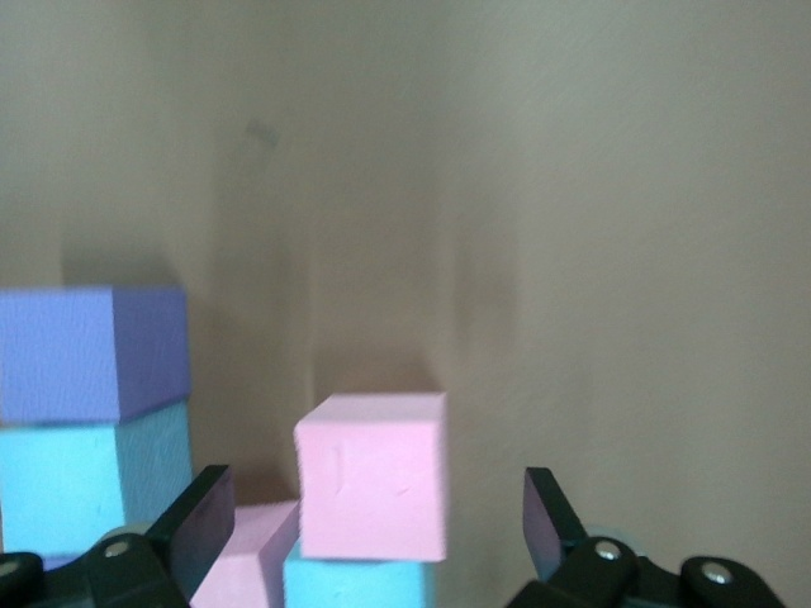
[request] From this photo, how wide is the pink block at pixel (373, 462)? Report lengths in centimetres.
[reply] 6.1
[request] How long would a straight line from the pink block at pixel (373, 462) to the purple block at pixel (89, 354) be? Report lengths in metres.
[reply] 0.134
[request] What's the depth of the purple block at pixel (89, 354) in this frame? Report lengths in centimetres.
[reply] 21.5
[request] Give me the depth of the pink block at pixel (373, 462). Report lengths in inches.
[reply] 7.9
